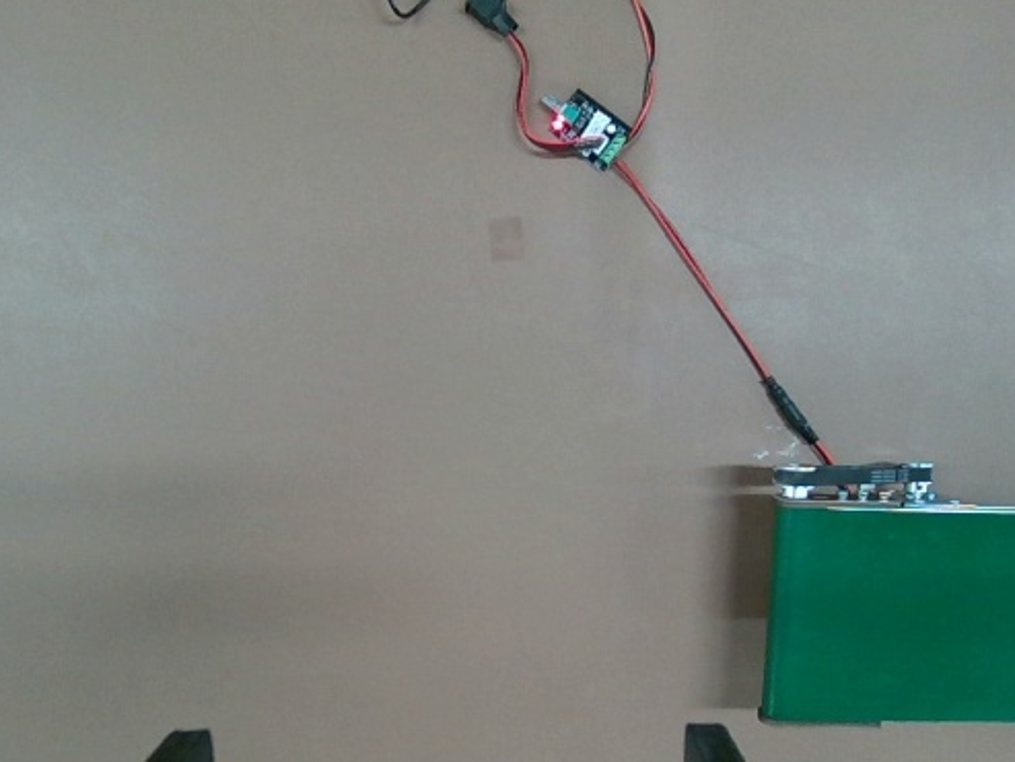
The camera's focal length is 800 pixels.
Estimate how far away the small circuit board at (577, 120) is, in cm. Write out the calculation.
Actual span ≈ 6.4 cm
Opposite edges: (546, 98), (619, 151)
Span in the image = sqrt((619 - 546)^2 + (151 - 98)^2) = 90 px
Distance from the camera = focal length * actual span / span in the image = 800 * 6.4 / 90 = 56.9 cm
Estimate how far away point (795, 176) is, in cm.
57.1
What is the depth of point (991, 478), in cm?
60.2
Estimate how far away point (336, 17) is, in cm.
54.8
